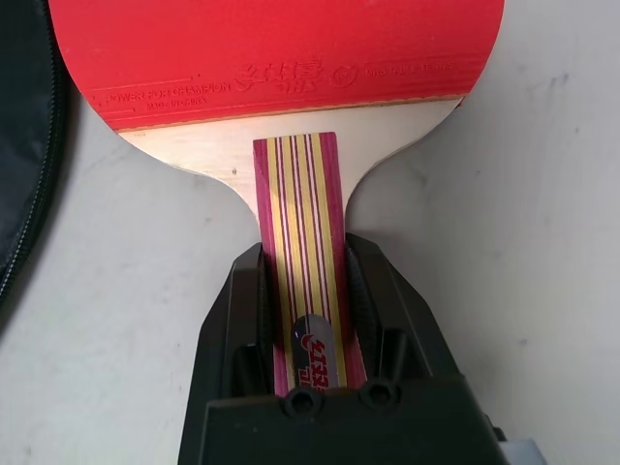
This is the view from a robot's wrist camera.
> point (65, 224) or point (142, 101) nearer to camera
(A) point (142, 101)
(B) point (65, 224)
(A) point (142, 101)
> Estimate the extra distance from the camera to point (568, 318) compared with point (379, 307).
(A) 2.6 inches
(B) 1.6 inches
(B) 1.6 inches
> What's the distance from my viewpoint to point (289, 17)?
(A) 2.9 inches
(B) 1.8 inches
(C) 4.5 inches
(C) 4.5 inches
